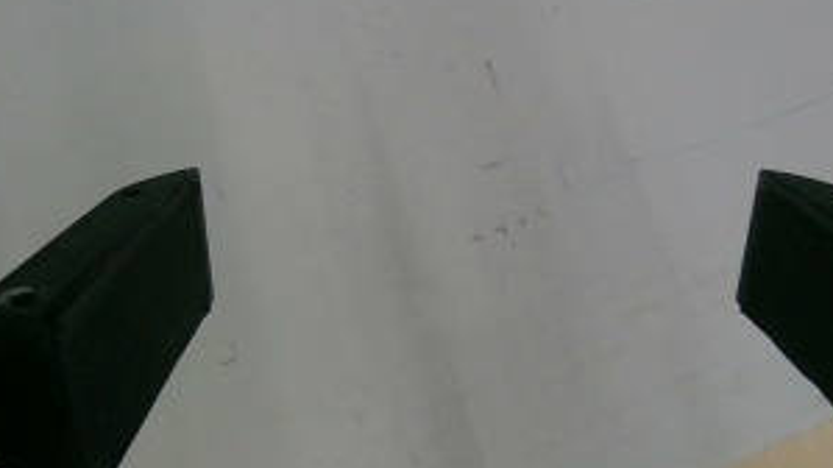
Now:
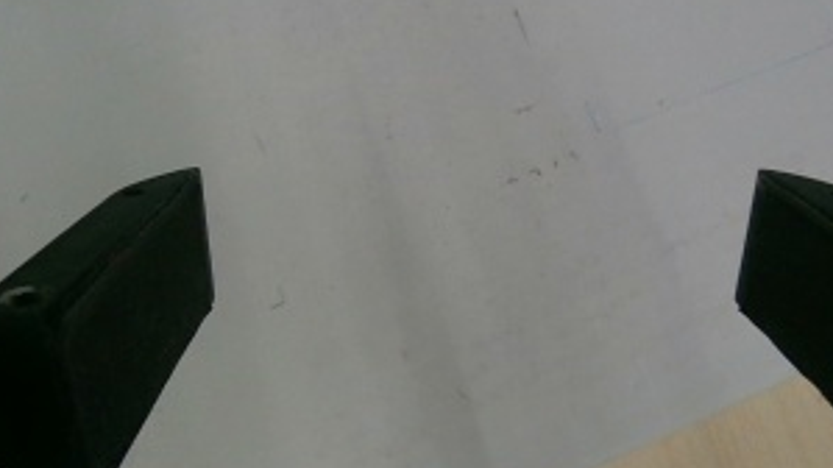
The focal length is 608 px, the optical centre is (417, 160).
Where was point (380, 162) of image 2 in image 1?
[342, 216]
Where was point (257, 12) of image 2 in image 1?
[224, 58]
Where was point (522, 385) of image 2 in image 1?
[479, 453]
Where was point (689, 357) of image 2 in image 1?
[654, 428]
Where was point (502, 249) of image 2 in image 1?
[464, 309]
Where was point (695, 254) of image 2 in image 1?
[663, 320]
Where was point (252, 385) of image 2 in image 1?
[200, 445]
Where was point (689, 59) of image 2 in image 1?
[664, 116]
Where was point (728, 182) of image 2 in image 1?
[700, 245]
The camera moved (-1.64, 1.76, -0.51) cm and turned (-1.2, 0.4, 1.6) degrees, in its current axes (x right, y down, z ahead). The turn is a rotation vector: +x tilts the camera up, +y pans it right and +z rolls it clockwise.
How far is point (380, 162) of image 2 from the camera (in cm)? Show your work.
In image 1: (342, 216)
Lens distortion: small
Without the rotation = (342, 216) rotated by (1.2, -0.4, -1.6) degrees = (339, 205)
Shift in y = 205 - 162 = 43 px
Pixels from centre = 205 - 160 = 45 px
Depth = (focal length · move down - pixels from centre · move ahead) / shift = (608 · 1.76 - 45 · (-0.51)) / 43 = (1070.08 - (-22.95)) / 43 = 1093.03 / 43 = 25.4 cm
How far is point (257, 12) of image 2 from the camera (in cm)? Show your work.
In image 1: (224, 58)
Lens distortion: small
Without the rotation = (224, 58) rotated by (1.2, -0.4, -1.6) degrees = (216, 50)
Shift in x = 216 - 257 = -41 px
Pixels from centre = 216 - 417 = -201 px
Depth = (focal length · move right - pixels from centre · move ahead) / shift = (608 · (-1.64) - (-201) · (-0.51)) / (-41) = (-997.12 - 102.51) / (-41) = -1099.63 / (-41) = 26.8 cm
